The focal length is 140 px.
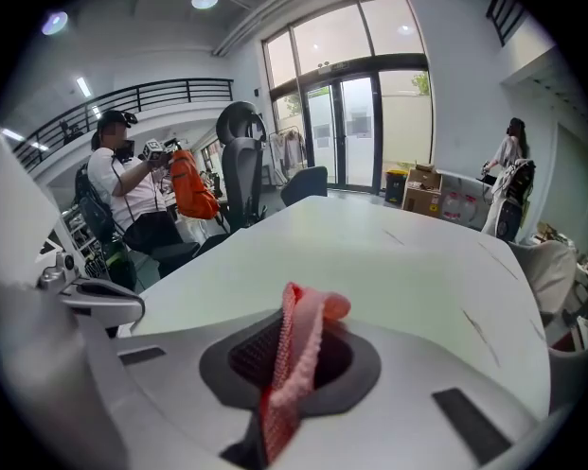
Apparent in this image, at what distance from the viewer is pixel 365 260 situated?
0.765 ft

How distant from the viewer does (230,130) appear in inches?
16.35

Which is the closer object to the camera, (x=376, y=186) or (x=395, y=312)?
(x=395, y=312)

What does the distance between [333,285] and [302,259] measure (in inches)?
3.06

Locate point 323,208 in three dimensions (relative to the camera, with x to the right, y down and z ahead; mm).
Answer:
(95, -86, 452)

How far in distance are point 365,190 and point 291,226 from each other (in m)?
3.095

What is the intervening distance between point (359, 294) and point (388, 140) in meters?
3.161

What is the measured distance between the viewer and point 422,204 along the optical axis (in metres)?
1.520

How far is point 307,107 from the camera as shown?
2614mm

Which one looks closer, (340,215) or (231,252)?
(231,252)

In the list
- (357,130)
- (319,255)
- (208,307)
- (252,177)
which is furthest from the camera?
(357,130)

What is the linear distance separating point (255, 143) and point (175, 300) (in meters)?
0.553

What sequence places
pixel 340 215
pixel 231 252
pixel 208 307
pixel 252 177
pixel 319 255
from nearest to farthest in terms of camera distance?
pixel 208 307
pixel 319 255
pixel 231 252
pixel 340 215
pixel 252 177

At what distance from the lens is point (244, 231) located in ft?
1.276

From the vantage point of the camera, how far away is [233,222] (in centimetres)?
50.7

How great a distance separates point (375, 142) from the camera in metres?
2.259

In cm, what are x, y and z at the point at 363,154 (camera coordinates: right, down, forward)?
(140.4, -164.7, 254.3)

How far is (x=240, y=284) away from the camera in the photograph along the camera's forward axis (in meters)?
0.224

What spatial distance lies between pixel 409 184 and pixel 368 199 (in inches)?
37.66

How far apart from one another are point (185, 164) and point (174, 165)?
0.203 feet

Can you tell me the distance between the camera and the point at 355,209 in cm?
41.8

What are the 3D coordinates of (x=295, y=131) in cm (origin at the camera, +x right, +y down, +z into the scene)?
(4.3, -228.8, 278.7)

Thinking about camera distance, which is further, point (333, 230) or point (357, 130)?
point (357, 130)
